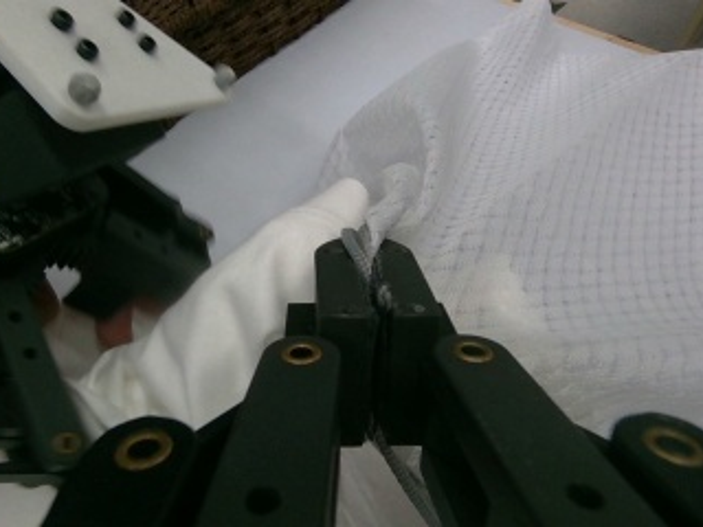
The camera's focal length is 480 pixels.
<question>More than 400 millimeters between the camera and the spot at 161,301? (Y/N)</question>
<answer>N.</answer>
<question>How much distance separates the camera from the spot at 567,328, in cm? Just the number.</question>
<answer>21.2</answer>
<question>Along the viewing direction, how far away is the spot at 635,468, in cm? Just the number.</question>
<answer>5.6</answer>
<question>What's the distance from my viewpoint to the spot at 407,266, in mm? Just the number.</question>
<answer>98</answer>
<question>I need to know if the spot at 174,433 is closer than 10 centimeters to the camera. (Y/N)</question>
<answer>Y.</answer>
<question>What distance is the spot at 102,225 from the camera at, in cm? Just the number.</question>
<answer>14.6</answer>
